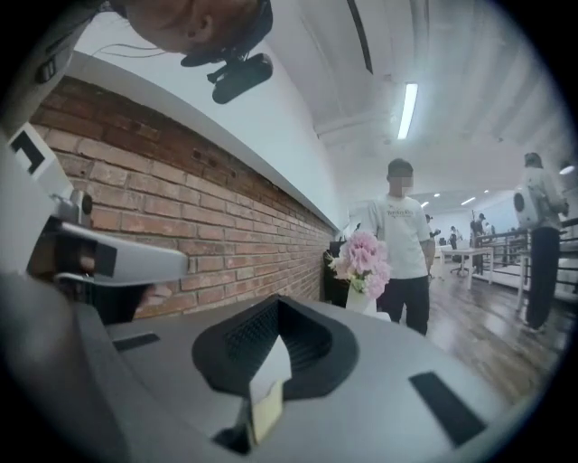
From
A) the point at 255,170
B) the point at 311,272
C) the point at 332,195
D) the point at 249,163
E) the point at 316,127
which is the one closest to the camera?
the point at 249,163

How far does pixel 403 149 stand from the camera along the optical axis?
2.264 metres

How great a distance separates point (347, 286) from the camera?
1.424 meters

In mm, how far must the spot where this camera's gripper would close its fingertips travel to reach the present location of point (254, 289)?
599

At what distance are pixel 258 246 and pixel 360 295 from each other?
1.788 ft

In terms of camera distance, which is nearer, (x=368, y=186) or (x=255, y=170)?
(x=255, y=170)

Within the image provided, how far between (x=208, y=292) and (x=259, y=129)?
0.729m

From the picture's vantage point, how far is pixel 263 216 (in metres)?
0.758

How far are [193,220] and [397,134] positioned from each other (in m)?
3.211

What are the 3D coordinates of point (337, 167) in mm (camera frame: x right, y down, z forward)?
(1291, -1589, 3140)

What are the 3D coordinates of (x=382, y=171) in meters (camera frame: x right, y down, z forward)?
(2.248, -1.386, 2.645)

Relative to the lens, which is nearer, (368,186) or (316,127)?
(316,127)

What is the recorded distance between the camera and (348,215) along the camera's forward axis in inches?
134.92

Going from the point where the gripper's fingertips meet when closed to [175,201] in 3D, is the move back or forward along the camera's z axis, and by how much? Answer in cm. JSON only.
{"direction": "forward", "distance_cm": 25.0}

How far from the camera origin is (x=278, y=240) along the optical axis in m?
0.875

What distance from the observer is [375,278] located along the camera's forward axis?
208 millimetres

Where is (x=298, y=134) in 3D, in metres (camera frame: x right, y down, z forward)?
(0.110, -0.855, 1.059)

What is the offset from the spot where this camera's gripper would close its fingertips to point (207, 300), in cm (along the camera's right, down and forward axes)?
(-27.5, 19.7, 31.1)

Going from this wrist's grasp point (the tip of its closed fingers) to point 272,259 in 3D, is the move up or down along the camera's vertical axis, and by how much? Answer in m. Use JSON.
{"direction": "down", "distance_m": 0.115}

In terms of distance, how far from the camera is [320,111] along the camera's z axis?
176.1cm

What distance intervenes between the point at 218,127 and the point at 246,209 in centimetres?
37.2

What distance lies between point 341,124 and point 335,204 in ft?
4.408

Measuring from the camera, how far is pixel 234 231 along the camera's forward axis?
0.568 metres

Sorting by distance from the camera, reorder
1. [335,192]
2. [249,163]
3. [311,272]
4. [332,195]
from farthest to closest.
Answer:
[335,192]
[332,195]
[311,272]
[249,163]

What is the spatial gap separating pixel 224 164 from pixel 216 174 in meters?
0.073

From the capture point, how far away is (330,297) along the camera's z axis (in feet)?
5.186

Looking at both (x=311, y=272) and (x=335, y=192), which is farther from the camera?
(x=335, y=192)
